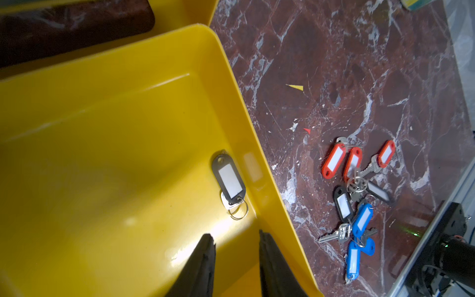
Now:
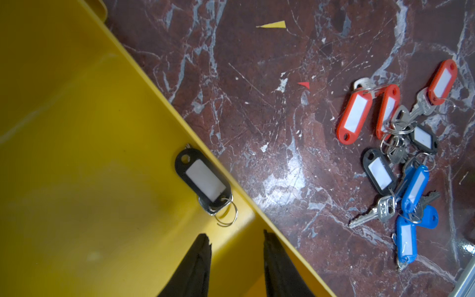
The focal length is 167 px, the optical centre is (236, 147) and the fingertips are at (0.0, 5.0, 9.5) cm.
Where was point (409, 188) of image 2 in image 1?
[358, 218]
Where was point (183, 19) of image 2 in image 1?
[243, 65]
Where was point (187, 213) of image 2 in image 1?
[209, 204]
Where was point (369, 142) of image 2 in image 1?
[339, 182]
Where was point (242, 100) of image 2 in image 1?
[267, 129]
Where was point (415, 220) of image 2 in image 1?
[360, 244]
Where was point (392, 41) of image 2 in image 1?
[361, 119]
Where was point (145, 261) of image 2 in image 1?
[168, 235]
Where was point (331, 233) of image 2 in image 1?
[305, 243]
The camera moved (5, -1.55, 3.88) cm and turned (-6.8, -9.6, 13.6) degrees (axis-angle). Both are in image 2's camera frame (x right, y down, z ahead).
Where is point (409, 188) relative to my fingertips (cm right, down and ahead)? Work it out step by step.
Same point in image 1: (358, 218)
Lens distortion: small, but non-square pixels can throw off triangulation
Estimated depth ≈ 16.2 cm
Right of the camera ≈ 16.9 cm
Down from the camera ≈ 3.7 cm
From the fingertips = (right, down, depth) − fingertips = (16.9, 3.7, 16.2) − (0.0, 5.0, 9.5) = (16.9, -1.3, 6.7) cm
Between the fingers? no
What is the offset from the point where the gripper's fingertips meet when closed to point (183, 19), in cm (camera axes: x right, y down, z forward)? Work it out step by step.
Same point in image 1: (243, 65)
Lens distortion: small
Corrected for the turn = (243, 65) rotated by (6.8, 9.6, -13.6) degrees = (249, 35)
Parallax in x = 249 − 183 = 66 px
Pixels from centre = 249 − 236 = 13 px
Depth = (focal length × move right − pixels from centre × move ahead) ÷ parallax = (167 × 5 − 13 × 3.88) ÷ 66 = (835 − 50.44) ÷ 66 = 784.56 ÷ 66 = 11.9 cm
Right of the camera ≈ -3.8 cm
Down from the camera ≈ -8.6 cm
From the fingertips = (right, down, depth) − fingertips = (-3.8, -8.6, 11.9) − (0.0, 5.0, 9.5) = (-3.8, -13.6, 2.4) cm
Between the fingers? no
